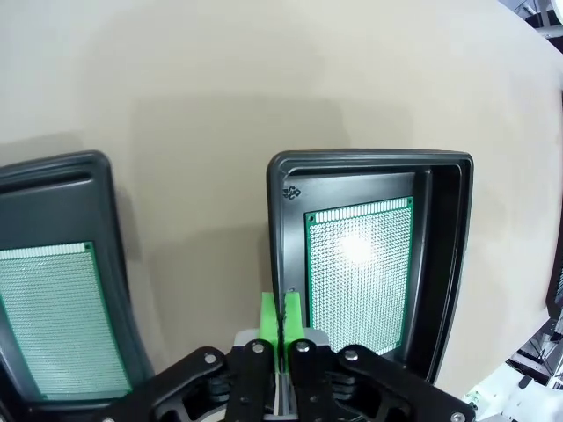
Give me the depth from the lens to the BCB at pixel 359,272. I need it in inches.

7.5 in

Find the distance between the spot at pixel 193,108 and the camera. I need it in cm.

18.1 cm

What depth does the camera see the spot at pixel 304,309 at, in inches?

7.2 in

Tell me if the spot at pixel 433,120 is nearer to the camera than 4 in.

No

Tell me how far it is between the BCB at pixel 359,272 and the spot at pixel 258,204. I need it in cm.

7.9 cm

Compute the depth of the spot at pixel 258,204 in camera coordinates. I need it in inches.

8.2 in

